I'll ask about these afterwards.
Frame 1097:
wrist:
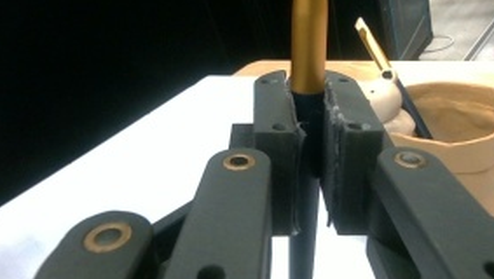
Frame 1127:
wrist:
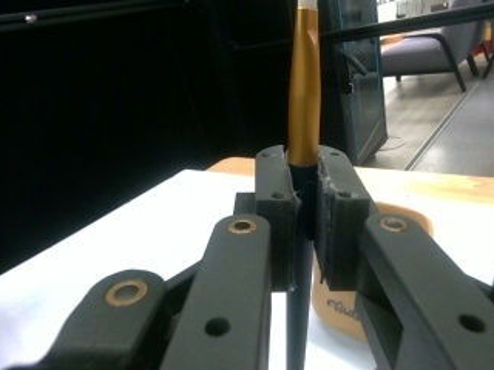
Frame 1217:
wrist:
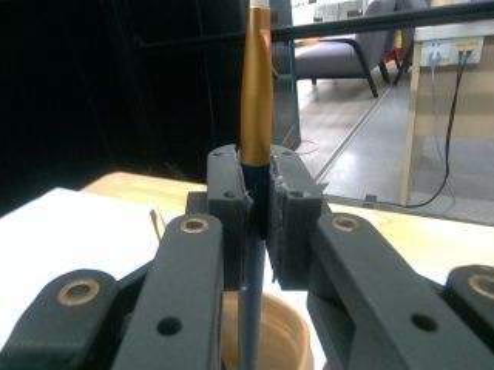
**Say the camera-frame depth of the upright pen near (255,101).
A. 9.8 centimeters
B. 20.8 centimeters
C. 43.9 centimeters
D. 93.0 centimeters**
A

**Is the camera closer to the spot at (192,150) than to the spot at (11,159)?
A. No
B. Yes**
A

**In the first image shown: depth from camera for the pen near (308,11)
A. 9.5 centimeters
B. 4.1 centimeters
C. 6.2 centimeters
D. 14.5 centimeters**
A

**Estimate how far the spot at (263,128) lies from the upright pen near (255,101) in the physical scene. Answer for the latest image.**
0.8 centimeters

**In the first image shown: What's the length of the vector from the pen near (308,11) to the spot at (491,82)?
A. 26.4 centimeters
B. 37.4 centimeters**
B

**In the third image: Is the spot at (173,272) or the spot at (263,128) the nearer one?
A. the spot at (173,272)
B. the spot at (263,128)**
A

